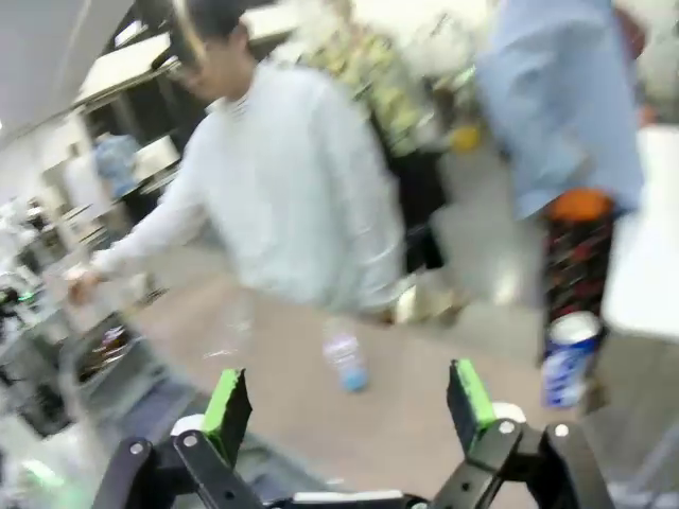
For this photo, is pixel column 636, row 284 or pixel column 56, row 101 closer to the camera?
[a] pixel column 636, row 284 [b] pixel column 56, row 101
[a]
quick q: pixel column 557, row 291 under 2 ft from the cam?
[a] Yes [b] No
[b]
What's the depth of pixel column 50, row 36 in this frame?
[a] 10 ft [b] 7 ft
[b]
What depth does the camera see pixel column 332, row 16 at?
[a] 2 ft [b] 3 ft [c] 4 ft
[c]
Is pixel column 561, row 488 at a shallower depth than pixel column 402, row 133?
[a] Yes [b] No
[a]
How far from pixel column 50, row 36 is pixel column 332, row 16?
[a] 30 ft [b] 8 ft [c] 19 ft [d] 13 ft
[b]
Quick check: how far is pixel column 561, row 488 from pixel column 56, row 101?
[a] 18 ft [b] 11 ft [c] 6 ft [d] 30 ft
[a]
